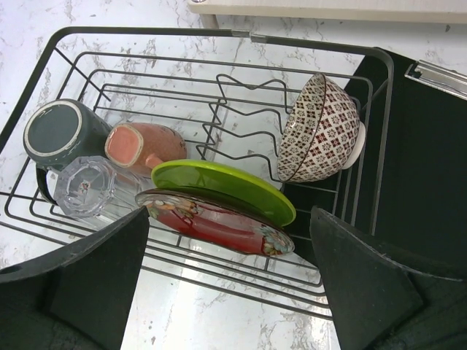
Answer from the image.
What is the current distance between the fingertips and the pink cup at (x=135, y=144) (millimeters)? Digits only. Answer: 182
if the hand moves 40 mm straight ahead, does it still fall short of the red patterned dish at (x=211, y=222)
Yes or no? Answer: Yes.
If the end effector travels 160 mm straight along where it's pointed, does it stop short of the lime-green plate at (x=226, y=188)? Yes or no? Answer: No.
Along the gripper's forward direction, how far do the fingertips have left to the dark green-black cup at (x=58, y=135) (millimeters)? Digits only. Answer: 158
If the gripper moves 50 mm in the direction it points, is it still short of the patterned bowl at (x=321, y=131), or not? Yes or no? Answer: Yes.
